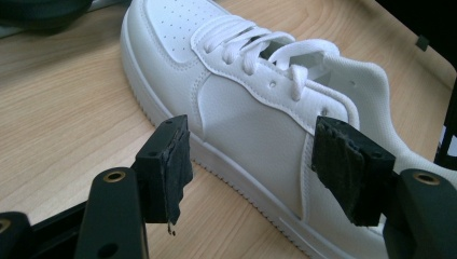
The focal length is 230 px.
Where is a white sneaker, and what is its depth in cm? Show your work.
Pixel: (225, 72)
Edge pixels: (223, 177), (335, 46)
Size in pixels = √((335 − 223)² + (177 − 46)²) = 172 px
True size ≈ 11.5 cm
Depth = focal length × true size ÷ size in pixels = 230 × 11.5 ÷ 172 = 15.4 cm
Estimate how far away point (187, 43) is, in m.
0.157
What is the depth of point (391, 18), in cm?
43.7
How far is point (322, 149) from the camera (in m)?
0.095
